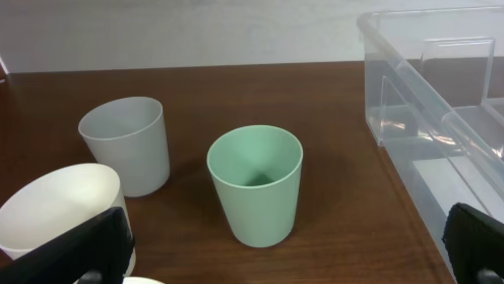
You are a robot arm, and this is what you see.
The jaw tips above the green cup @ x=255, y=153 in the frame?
No.
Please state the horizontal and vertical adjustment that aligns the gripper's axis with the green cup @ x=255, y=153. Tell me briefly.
Go 0.033 m left and 0.100 m down.
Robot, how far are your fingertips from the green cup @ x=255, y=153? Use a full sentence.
The distance from the fingertips to the green cup is 0.212 m.
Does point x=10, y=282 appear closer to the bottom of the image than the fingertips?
Yes.
